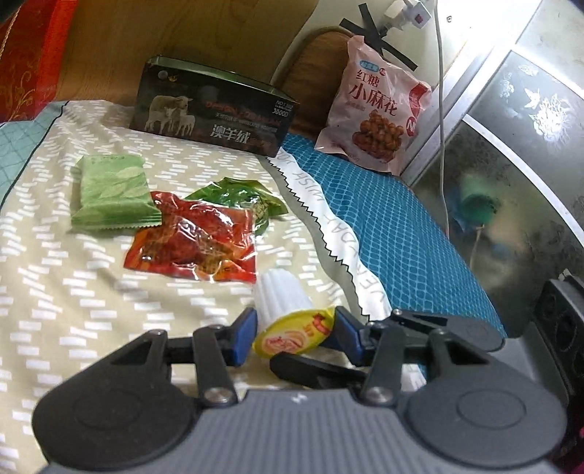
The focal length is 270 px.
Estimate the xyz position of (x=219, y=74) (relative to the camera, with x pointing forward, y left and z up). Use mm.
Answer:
(326, 117, 258)

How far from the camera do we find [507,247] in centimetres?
47.6

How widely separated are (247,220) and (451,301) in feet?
0.855

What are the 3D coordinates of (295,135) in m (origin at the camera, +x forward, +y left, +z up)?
(0.426, 0.007, 0.192)

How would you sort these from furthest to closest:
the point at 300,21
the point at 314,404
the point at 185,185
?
the point at 300,21 → the point at 185,185 → the point at 314,404

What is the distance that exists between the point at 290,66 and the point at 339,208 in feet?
0.903

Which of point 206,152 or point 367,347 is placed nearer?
point 367,347

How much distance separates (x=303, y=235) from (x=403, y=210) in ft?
0.754

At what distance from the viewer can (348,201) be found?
12.28 inches

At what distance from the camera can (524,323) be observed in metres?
0.446

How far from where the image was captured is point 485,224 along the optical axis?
516 mm

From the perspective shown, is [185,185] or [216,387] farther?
[185,185]

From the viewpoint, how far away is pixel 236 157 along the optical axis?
294 mm

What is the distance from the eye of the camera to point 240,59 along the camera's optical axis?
1.101 feet

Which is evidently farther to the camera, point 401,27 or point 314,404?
point 401,27

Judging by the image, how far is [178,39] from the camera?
0.267 metres

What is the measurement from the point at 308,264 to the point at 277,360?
0.319 ft

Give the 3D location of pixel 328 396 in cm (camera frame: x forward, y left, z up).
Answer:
(6.0, -0.7, -3.6)

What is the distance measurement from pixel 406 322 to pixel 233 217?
0.143 metres

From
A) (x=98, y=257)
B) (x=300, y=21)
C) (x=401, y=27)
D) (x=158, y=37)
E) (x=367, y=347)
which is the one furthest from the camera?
(x=401, y=27)

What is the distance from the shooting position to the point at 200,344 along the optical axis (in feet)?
0.276

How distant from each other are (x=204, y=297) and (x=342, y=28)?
18.55 inches

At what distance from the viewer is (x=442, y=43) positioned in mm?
417
